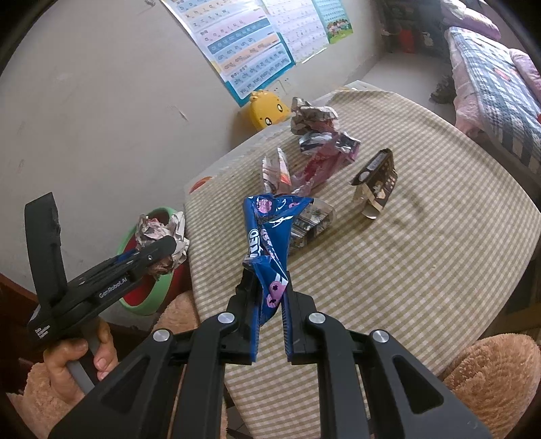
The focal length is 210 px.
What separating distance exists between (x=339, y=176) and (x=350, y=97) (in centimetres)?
23.6

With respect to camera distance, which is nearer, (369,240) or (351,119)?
(369,240)

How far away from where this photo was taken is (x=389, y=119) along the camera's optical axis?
1.006 feet

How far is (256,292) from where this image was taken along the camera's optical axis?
0.320ft

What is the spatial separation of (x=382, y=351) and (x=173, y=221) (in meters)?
0.214

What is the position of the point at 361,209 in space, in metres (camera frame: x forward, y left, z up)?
(0.258, -0.120, 0.024)

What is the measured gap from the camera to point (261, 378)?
203 millimetres

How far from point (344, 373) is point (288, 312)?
0.039 m

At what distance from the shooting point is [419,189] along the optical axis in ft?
0.755

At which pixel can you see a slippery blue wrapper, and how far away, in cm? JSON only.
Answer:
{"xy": [271, 236], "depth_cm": 10.9}

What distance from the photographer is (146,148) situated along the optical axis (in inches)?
20.68

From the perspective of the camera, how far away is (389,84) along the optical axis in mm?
1036

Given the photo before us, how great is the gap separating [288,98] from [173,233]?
0.892 meters

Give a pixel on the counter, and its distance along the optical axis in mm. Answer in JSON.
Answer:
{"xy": [406, 270], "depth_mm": 198}

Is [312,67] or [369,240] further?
[312,67]

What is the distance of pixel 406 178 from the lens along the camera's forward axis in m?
0.247

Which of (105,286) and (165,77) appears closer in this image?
(105,286)

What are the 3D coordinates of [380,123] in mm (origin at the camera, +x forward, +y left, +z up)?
(311, -202, 192)

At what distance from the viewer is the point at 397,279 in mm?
198
